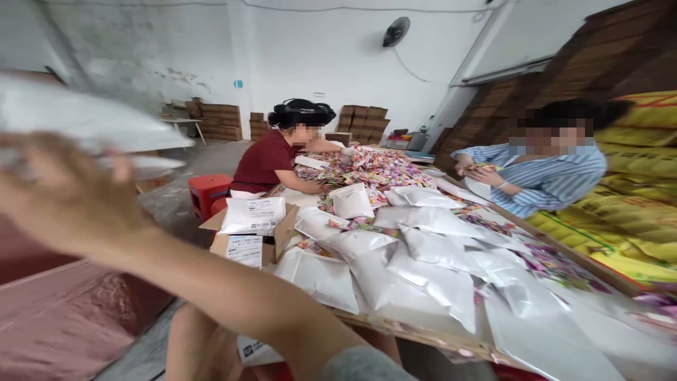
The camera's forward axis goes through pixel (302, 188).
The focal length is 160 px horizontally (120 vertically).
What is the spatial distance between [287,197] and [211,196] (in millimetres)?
696

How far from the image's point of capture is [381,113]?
13.344ft

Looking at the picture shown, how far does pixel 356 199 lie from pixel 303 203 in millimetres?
251

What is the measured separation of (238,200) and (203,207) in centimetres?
97.6

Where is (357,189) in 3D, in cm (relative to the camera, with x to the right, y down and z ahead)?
(23.9, 0.7, 70.9)

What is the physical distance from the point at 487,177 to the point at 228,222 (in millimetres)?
1220

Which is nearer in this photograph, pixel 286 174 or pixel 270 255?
pixel 270 255

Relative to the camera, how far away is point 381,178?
91.6 centimetres

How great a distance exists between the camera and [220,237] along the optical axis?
434 mm

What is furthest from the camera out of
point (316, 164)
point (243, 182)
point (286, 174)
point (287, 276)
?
point (316, 164)

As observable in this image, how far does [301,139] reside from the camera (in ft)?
2.748

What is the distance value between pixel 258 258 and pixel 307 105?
79.3cm

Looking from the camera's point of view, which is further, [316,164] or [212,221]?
[316,164]

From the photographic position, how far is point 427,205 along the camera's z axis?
0.555 metres

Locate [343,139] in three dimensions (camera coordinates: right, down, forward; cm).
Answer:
(52.1, -81.1, 206.6)

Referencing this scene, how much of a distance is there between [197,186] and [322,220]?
1103mm

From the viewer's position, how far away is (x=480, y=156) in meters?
1.068

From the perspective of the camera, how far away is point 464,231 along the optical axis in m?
0.543

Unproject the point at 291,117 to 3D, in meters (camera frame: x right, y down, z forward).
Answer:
(-0.047, -0.422, 0.744)

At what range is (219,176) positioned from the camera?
1299mm

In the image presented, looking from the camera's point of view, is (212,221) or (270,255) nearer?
(270,255)

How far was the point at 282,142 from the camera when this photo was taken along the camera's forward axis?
74.9 centimetres

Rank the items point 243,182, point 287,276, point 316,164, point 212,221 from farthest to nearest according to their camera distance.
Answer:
point 316,164
point 243,182
point 212,221
point 287,276
